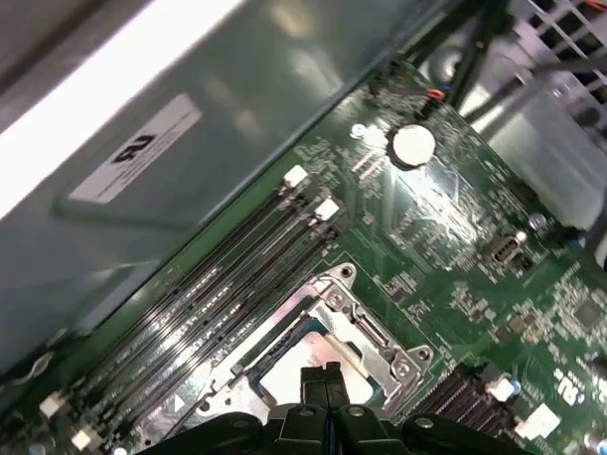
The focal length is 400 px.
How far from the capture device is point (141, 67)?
6.3 cm

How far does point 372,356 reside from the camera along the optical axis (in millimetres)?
184

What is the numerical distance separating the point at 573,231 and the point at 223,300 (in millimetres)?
167

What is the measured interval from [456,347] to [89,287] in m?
0.165

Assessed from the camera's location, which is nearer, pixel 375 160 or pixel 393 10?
pixel 393 10

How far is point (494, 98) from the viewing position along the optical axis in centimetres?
21.4

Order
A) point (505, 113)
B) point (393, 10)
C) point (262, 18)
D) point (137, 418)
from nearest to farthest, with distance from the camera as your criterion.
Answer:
point (262, 18)
point (393, 10)
point (137, 418)
point (505, 113)

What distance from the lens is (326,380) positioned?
13.7 centimetres

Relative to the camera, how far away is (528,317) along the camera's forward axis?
19.4 cm

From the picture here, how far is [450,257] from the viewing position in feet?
0.637

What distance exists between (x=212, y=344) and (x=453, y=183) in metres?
0.141

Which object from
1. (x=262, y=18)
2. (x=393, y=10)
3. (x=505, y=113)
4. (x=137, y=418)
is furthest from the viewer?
(x=505, y=113)

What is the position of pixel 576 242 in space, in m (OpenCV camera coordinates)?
(0.137, 0.008, 0.197)

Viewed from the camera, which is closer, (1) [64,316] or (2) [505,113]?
(1) [64,316]

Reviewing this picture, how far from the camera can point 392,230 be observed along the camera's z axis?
0.634ft

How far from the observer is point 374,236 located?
19.3cm

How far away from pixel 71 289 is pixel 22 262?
0.166ft

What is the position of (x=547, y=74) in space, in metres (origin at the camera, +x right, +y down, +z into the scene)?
(0.131, -0.082, 0.210)

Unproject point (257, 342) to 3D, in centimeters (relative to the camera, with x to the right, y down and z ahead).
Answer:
(-2.2, 5.4, 18.7)

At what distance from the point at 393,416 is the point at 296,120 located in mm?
145

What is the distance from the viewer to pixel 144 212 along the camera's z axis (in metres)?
0.114

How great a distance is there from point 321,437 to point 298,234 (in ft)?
0.346
